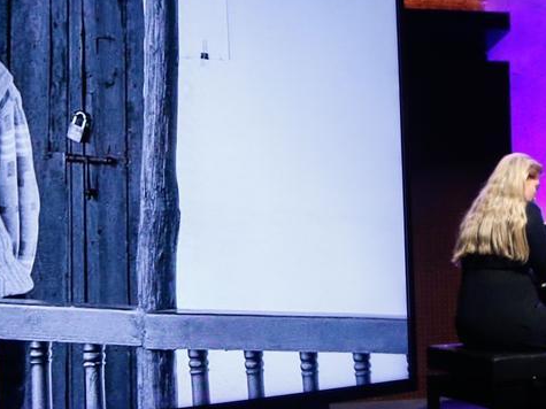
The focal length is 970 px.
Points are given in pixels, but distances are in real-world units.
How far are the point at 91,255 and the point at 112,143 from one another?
27 centimetres

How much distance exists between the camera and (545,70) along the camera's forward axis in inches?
263

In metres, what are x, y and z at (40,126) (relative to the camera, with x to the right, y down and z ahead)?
(-0.52, -0.18, 2.22)

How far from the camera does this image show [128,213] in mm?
2297

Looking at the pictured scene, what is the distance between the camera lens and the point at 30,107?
2.21 metres

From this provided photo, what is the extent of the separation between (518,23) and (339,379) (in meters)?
4.77

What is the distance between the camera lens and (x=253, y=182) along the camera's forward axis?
239cm

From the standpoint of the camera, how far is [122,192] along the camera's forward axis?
2.29 metres

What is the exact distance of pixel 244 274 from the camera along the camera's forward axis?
2.39 m

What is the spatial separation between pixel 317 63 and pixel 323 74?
0.10 feet

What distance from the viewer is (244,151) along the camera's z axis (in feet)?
7.83

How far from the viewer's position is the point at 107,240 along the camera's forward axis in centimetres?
228

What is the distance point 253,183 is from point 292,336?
1.29 feet

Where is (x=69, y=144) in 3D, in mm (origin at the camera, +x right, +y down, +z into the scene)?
(-467, -140, 2257)

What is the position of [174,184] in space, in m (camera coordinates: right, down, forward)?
(-0.24, -0.05, 2.34)

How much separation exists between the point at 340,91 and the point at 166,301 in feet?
2.29

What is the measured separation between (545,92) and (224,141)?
480cm

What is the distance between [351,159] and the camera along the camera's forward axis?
2509 mm
